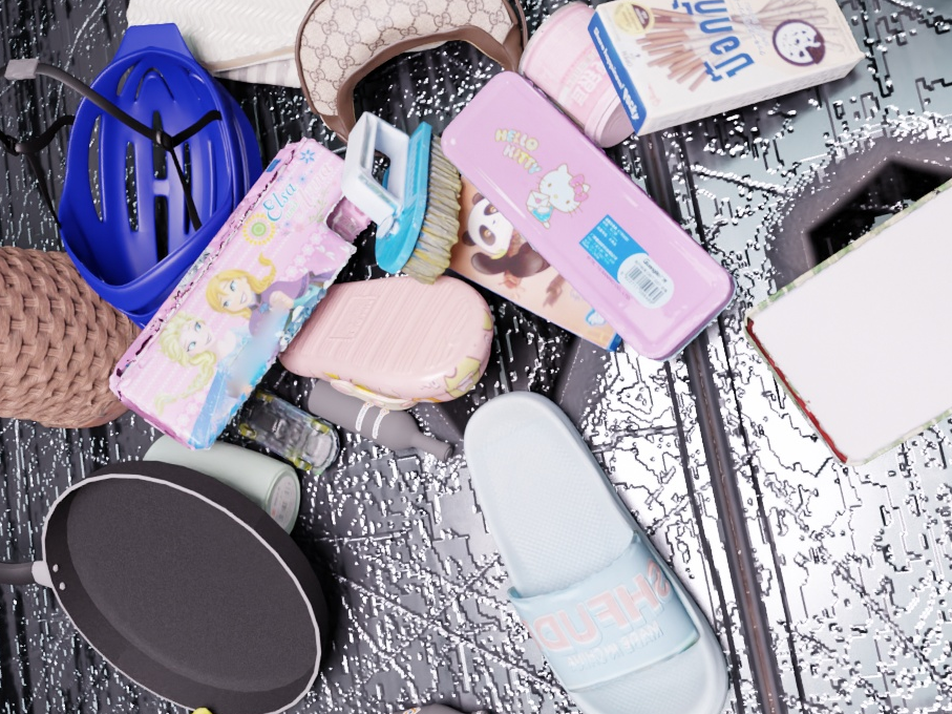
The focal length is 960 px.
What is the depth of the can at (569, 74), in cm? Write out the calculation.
Edges: (560, 7), (608, 147)
True span ≈ 9.9 cm
Apparent span = √((608 − 560)² + (147 − 7)²) = 148 px
Depth = focal length × true span ÷ apparent span = 960 × 9.9 ÷ 148 = 64.2 cm
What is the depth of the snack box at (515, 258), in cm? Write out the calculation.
Edges: (460, 190), (617, 349)
True span ≈ 15.4 cm
Apparent span = √((617 − 460)² + (349 − 190)²) = 223 px
Depth = focal length × true span ÷ apparent span = 960 × 15.4 ÷ 223 = 66.3 cm
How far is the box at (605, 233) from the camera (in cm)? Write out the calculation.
Edges: (470, 101), (701, 332)
True span ≈ 20.9 cm
Apparent span = √((701 − 470)² + (332 − 101)²) = 327 px
Depth = focal length × true span ÷ apparent span = 960 × 20.9 ÷ 327 = 61.4 cm
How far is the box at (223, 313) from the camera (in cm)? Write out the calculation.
Edges: (343, 161), (146, 420)
True span ≈ 22.8 cm
Apparent span = √((343 − 146)² + (420 − 161)²) = 325 px
Depth = focal length × true span ÷ apparent span = 960 × 22.8 ÷ 325 = 67.3 cm
